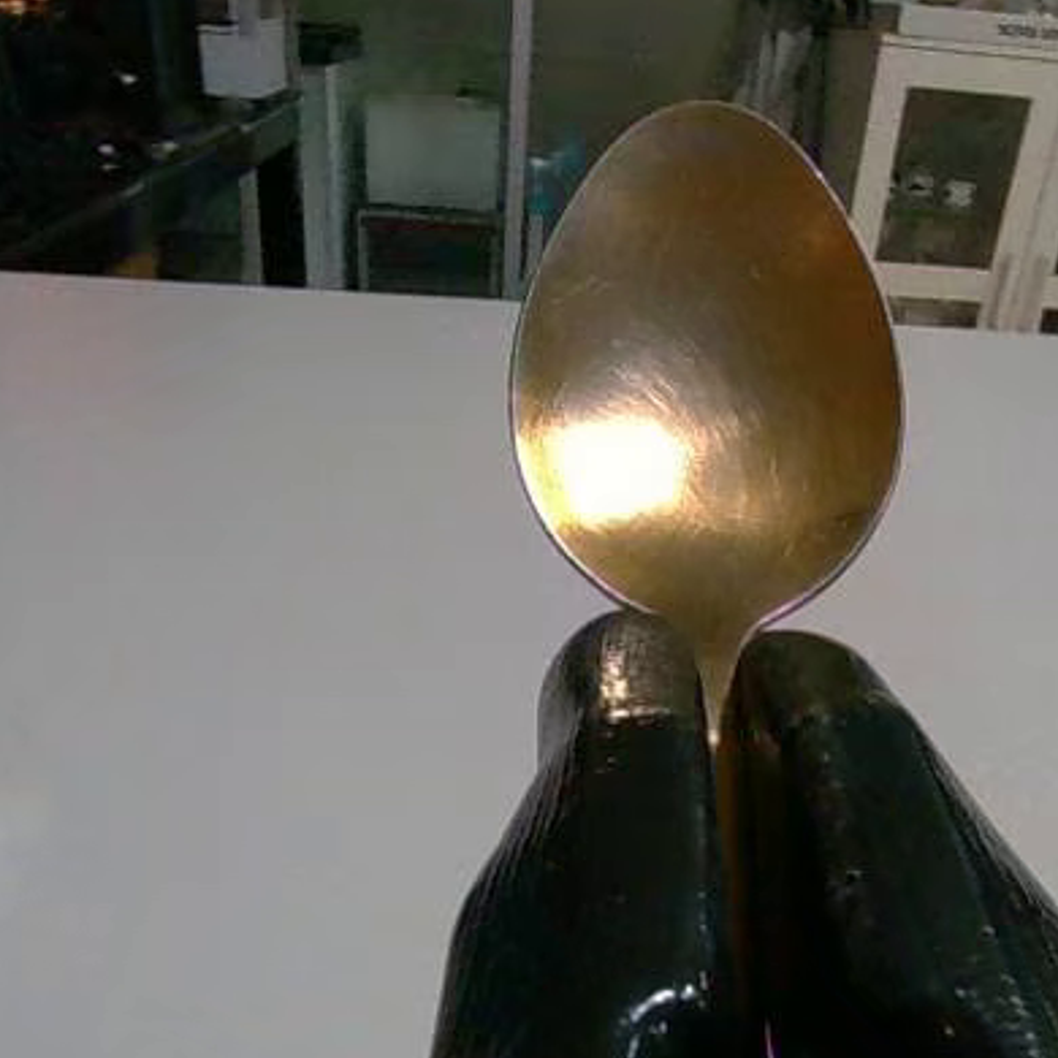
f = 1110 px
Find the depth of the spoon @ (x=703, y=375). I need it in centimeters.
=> 12.1 centimeters.
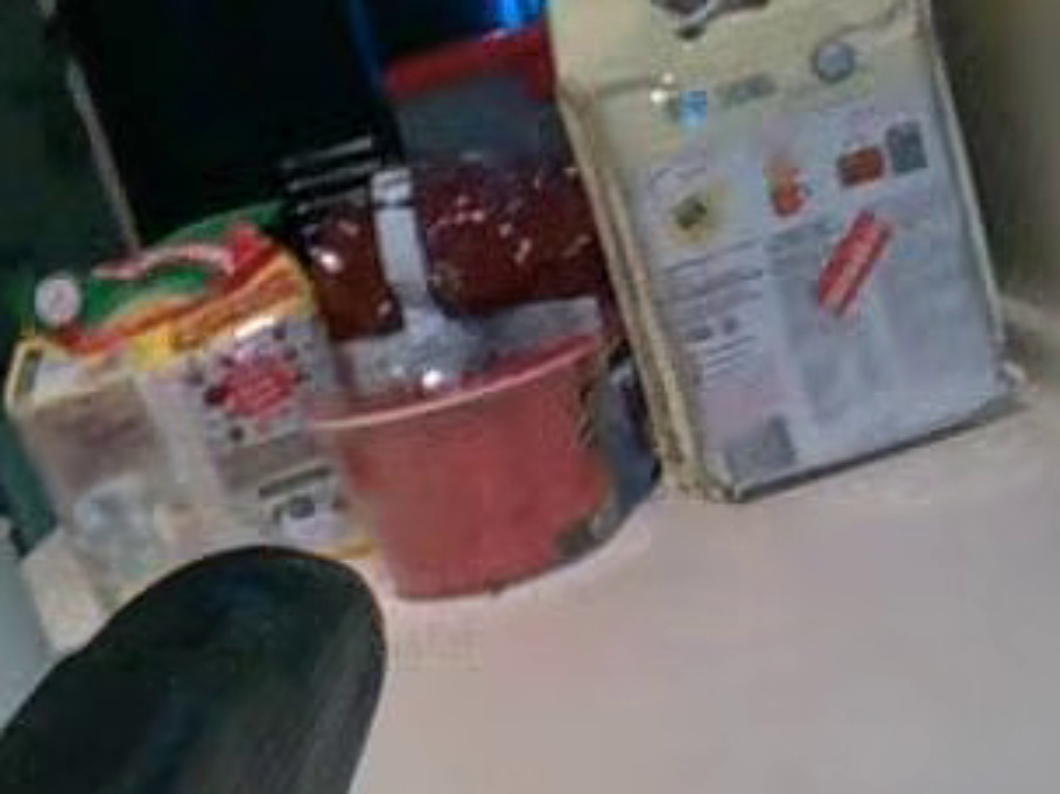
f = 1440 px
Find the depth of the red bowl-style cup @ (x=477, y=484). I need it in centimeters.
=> 54.7 centimeters.
